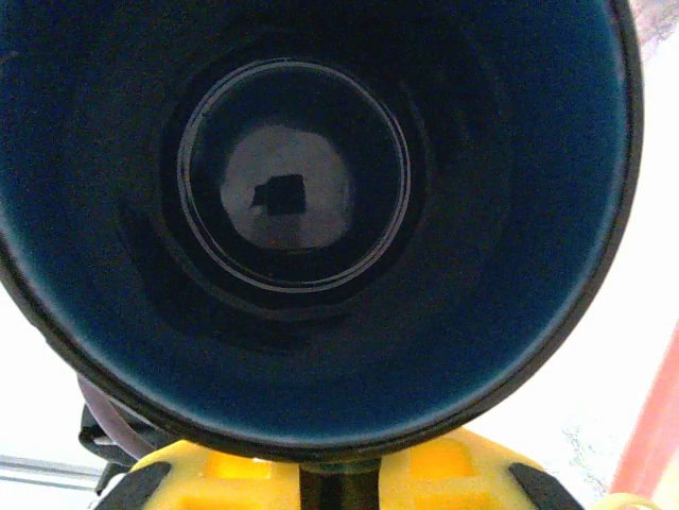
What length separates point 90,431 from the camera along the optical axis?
21.6 centimetres

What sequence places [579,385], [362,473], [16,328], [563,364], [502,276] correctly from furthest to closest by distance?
[16,328] > [563,364] > [579,385] > [502,276] > [362,473]

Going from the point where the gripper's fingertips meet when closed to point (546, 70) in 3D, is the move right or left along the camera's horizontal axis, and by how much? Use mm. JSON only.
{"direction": "right", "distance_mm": 37}

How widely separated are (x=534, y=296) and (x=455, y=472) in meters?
0.031

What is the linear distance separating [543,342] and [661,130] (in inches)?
14.80

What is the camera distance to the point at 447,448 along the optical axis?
0.068 metres

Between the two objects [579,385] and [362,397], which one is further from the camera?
[579,385]

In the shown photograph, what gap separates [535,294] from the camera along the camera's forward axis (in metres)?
0.071

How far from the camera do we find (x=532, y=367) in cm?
6.3

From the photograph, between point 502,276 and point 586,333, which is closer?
point 502,276

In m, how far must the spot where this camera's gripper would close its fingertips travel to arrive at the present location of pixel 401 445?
0.033

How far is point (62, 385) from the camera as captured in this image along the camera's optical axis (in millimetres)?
680

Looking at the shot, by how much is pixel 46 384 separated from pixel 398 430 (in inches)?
31.73

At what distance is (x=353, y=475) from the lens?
2.40 inches

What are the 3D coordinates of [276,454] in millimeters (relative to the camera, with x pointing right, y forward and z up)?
(-9, 61, -29)

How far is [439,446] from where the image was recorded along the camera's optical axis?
69mm

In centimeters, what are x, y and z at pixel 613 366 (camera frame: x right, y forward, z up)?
(22.2, 33.4, -8.7)

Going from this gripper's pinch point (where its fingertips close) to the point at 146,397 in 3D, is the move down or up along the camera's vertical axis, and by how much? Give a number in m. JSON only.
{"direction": "up", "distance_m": 0.016}

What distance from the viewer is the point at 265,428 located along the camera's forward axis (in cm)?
6.3

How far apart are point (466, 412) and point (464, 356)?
12 millimetres

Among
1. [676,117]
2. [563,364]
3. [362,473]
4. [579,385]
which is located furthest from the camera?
[563,364]

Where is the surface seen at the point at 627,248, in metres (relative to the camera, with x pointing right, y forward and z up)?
(0.241, 0.346, 0.009)

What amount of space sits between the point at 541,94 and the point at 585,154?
0.016 metres

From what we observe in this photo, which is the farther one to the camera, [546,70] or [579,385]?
[579,385]

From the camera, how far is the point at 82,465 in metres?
0.715

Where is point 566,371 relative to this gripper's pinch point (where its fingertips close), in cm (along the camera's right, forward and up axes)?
(21.1, 29.5, -6.9)
